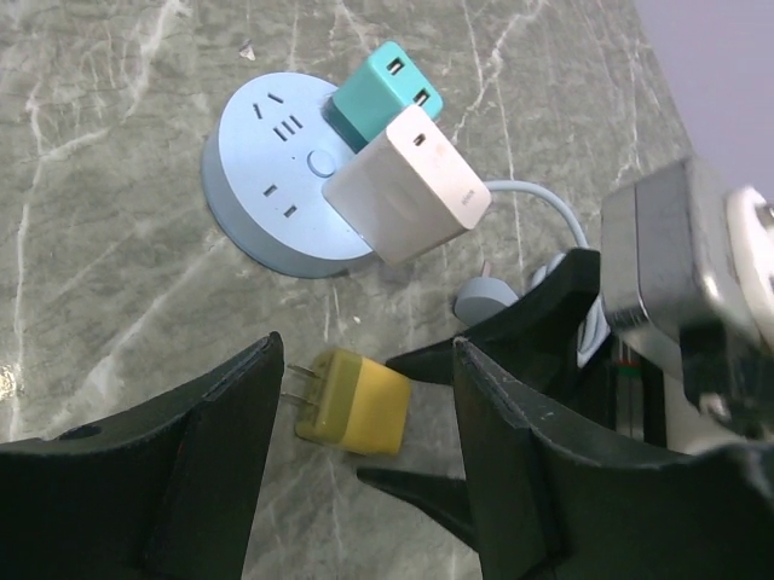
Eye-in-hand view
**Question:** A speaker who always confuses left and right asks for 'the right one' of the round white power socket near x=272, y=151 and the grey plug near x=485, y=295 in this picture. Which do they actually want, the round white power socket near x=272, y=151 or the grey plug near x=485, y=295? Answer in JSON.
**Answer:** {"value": "the round white power socket"}

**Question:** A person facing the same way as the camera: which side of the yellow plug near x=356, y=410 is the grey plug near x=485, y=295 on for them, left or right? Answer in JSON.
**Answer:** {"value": "right"}

